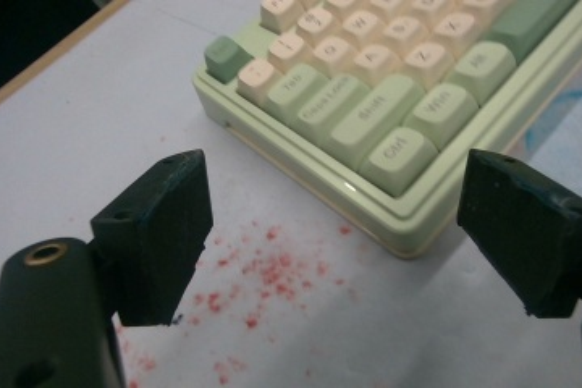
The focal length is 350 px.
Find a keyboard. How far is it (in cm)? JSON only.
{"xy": [361, 88], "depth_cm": 13.6}
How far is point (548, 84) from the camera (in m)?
0.129
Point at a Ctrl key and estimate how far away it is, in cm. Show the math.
Position in the image: (403, 154)
Edge pixels: (375, 185), (421, 135)
Span in the image = √((421 − 375)² + (185 − 135)²) = 68 px
True span ≈ 2.2 cm
Distance from the camera = focal length × true span ÷ span in the image = 350 × 2.2 ÷ 68 = 11.3 cm
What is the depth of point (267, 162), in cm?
17.2
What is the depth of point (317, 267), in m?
0.135
